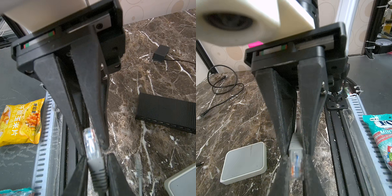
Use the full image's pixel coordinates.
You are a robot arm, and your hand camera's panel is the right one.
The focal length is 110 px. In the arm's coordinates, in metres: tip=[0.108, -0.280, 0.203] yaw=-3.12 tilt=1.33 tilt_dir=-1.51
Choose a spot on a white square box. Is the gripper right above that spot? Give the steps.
White square box: at (244, 163)
Spot straight below the gripper: (294, 161)
Offset right in the image ≈ -0.151 m
Offset up in the image ≈ 0.073 m
Image right, in the arm's axes = (cos(yaw), sin(yaw)) = (cos(-3.12), sin(-3.12)) = (-1.000, -0.022)
Image up, in the arm's axes = (-sin(yaw), cos(yaw)) = (0.022, -1.000)
Move = offset right × image right + offset up × image up = -0.151 × (-1.000, -0.022) + 0.073 × (0.022, -1.000) = (0.153, -0.070) m
New position = tip + move = (0.108, -0.280) + (0.153, -0.070) = (0.261, -0.350) m
Distance to move = √(0.153² + (-0.070)²) = 0.168 m
Lined up (within 0.02 m)? 0.168 ≥ 0.02, so no
